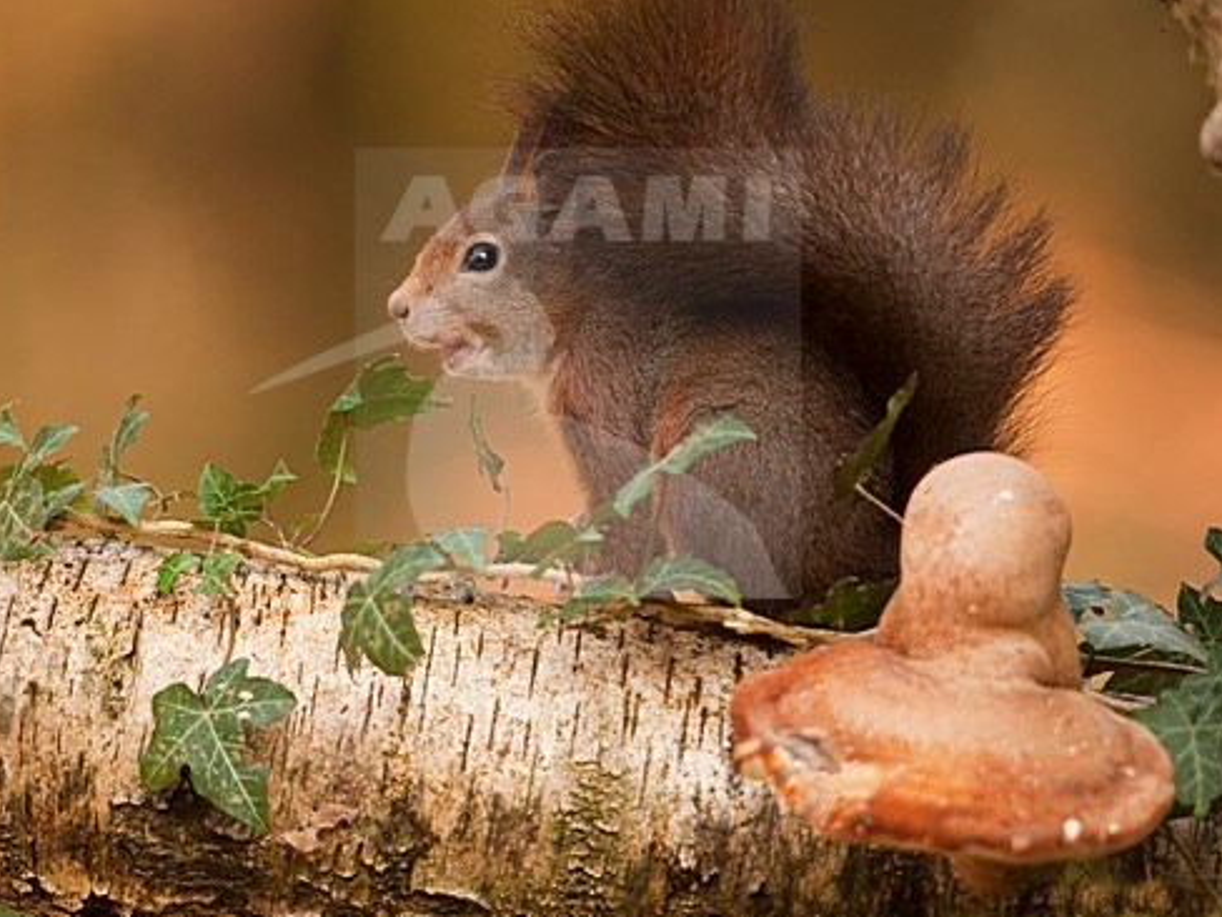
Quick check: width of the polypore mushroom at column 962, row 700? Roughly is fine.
The polypore mushroom at column 962, row 700: about 128 millimeters.
